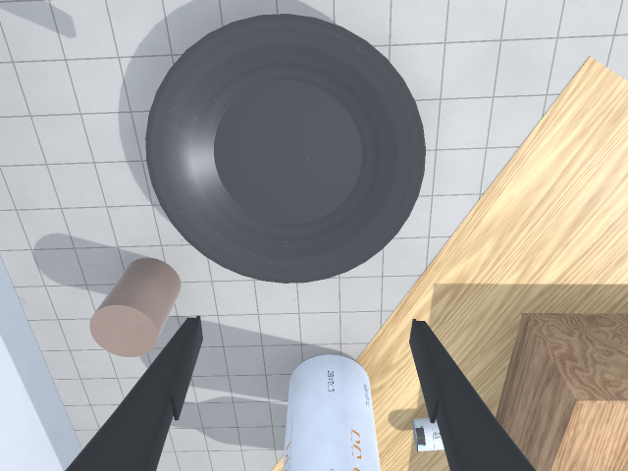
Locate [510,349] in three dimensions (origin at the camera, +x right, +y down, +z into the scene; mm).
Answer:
(157, 91, 367)

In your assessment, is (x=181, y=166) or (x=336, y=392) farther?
(x=336, y=392)

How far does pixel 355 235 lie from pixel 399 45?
11.8 cm

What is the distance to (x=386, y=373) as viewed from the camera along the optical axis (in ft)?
1.249

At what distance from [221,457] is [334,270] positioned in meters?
0.246

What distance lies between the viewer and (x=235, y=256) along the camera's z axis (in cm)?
30.9

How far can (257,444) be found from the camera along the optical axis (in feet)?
1.396

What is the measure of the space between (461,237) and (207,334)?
207 millimetres

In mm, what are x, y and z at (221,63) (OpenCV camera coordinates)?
(-51, -95, 255)

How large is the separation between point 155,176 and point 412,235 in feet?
0.569

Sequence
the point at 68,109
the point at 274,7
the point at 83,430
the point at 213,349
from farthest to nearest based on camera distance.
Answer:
1. the point at 83,430
2. the point at 213,349
3. the point at 68,109
4. the point at 274,7

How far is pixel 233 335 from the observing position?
36.5cm

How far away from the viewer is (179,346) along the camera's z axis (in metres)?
0.132

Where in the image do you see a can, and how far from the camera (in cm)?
(330, 417), 31.2 cm

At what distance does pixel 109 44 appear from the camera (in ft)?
0.869

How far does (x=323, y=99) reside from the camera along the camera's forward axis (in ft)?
0.899

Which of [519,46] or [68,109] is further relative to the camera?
[68,109]

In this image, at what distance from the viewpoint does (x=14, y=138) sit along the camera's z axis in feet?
0.958

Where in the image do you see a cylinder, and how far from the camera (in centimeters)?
[136, 308], 28.4 centimeters

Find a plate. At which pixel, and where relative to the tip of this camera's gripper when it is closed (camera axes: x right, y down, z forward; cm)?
(286, 148), offset (-1.5, -8.4, 14.1)
